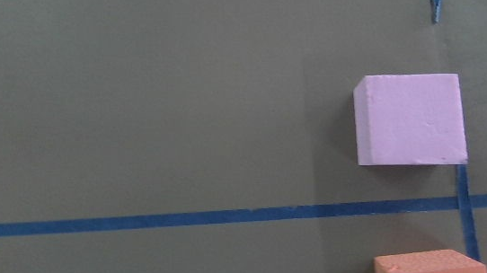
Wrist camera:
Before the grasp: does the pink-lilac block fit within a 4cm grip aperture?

No

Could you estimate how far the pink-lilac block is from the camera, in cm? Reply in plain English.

The pink-lilac block sits 29.4cm from the camera.

